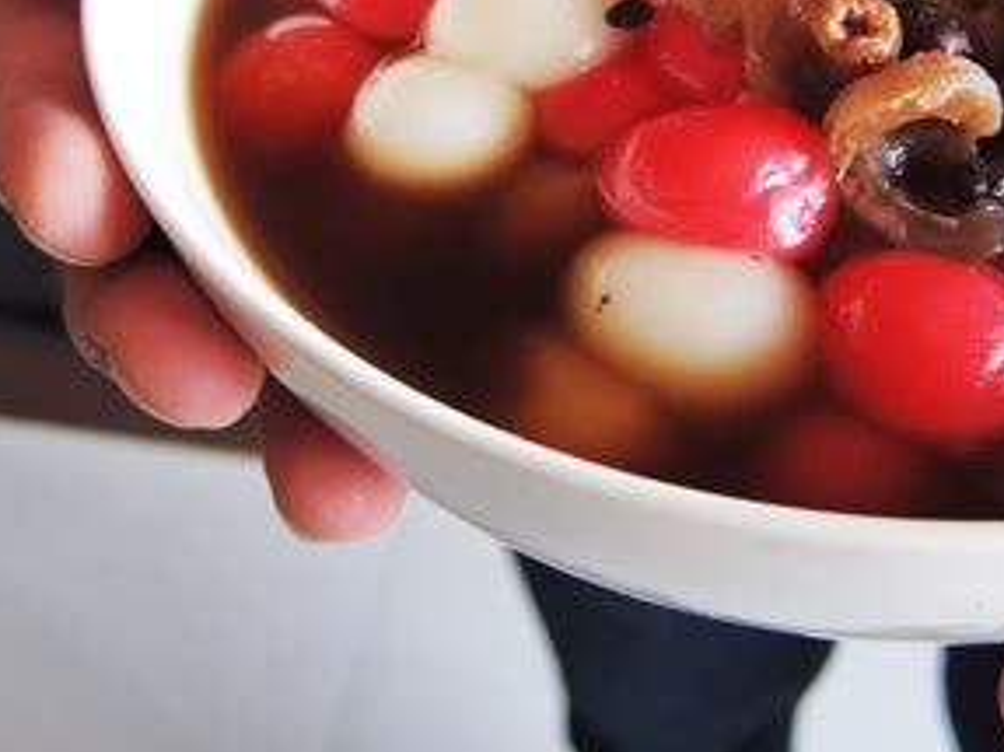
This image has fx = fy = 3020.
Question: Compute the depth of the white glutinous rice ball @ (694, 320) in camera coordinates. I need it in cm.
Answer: 27.1

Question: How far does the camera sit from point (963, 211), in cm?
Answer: 27.4

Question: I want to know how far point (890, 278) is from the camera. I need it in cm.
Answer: 27.0

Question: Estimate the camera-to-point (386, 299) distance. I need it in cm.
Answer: 27.8

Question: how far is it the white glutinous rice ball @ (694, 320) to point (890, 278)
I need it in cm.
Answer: 1.8

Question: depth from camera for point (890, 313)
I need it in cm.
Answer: 26.8

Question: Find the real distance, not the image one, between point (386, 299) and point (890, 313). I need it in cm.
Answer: 4.7

